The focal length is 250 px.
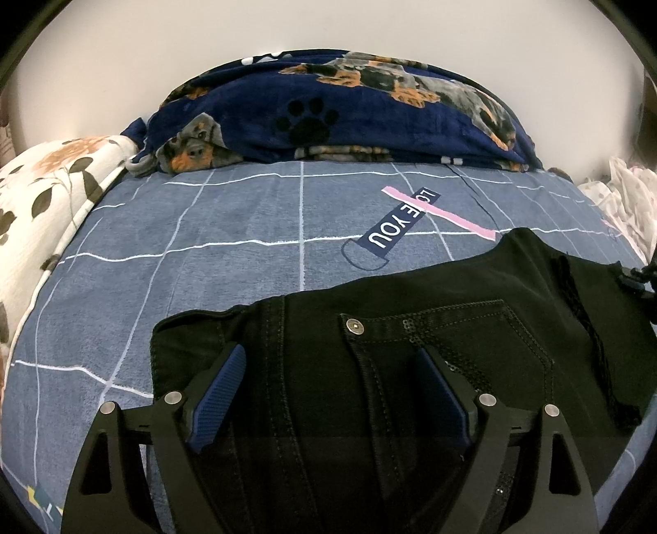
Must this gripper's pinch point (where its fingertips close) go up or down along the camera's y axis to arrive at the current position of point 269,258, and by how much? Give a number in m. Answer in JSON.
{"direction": "up", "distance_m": 0.049}

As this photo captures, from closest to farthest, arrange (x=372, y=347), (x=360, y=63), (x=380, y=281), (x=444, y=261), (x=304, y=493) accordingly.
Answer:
(x=304, y=493), (x=372, y=347), (x=380, y=281), (x=444, y=261), (x=360, y=63)

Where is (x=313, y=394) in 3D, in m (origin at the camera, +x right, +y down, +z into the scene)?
(-0.006, 0.045, 0.091)

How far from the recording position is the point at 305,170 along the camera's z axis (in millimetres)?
290

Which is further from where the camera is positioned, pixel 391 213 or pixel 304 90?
pixel 304 90

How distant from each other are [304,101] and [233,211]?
0.175 metres

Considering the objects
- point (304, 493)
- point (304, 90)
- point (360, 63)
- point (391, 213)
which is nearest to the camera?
point (304, 493)

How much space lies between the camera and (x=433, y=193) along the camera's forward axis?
272 millimetres

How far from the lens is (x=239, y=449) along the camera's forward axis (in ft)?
0.240

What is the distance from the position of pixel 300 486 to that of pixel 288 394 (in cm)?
3.7

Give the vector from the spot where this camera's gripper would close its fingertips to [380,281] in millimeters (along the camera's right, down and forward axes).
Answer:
(29, -33, 11)

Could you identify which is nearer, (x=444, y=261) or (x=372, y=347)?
(x=372, y=347)

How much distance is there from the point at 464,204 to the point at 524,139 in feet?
1.063

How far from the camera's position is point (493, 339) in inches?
4.56

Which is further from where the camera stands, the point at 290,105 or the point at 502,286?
the point at 290,105

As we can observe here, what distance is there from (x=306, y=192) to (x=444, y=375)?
0.224 m

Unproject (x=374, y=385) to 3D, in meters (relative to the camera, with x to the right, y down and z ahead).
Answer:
(0.018, 0.043, 0.095)

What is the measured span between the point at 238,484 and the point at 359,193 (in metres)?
0.259

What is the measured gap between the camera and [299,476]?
6.9 centimetres

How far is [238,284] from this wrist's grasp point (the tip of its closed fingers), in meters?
0.079

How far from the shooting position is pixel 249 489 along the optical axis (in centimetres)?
6.3

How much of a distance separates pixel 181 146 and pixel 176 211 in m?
0.127

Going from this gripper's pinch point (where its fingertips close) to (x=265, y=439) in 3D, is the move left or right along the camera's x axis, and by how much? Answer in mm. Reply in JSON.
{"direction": "left", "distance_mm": 24}

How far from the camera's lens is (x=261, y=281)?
0.171 meters

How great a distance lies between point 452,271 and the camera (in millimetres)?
159

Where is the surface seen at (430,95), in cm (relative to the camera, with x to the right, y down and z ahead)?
(15.0, -27.1, 28.2)

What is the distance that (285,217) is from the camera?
0.728 feet
